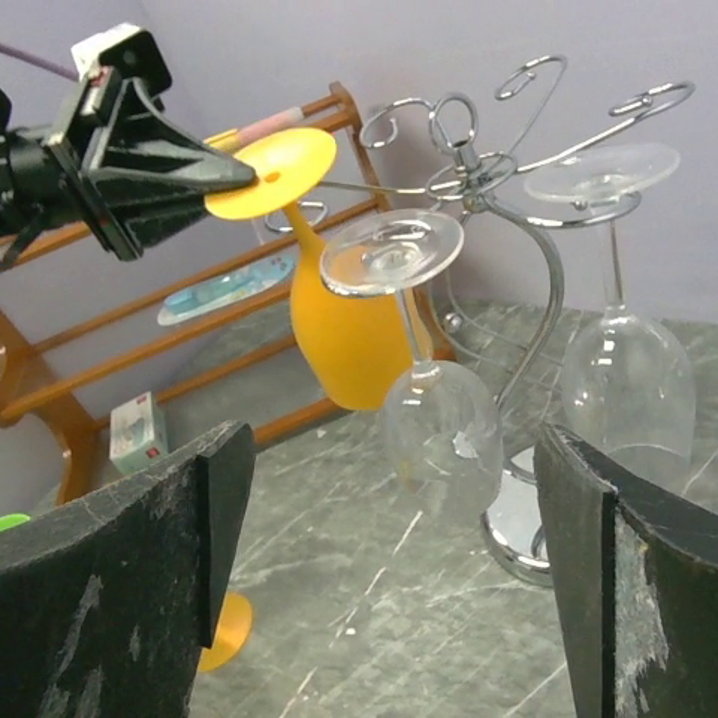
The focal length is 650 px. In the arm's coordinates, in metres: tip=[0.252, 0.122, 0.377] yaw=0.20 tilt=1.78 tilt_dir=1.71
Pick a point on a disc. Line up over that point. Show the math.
Disc: at (289, 157)
Going straight down, the gripper lands: below the picture
Gap right in the picture ≈ -0.069 m
Gap up in the picture ≈ 0.232 m
Picture right, in the arm's axes = (cos(yaw), sin(yaw)) = (cos(0.20), sin(0.20)) = (0.980, 0.199)
Picture up, in the arm's axes = (-sin(yaw), cos(yaw)) = (-0.199, 0.980)
Move = gap right × picture right + gap up × picture up = -0.069 × (0.980, 0.199) + 0.232 × (-0.199, 0.980) = (-0.114, 0.214) m
Target = tip + move = (0.252, 0.122) + (-0.114, 0.214) = (0.138, 0.336) m
Distance to move = √((-0.114)² + 0.214²) = 0.242 m
Lined up to begin with (within 0.02 m)? 0.242 ≥ 0.02, so no
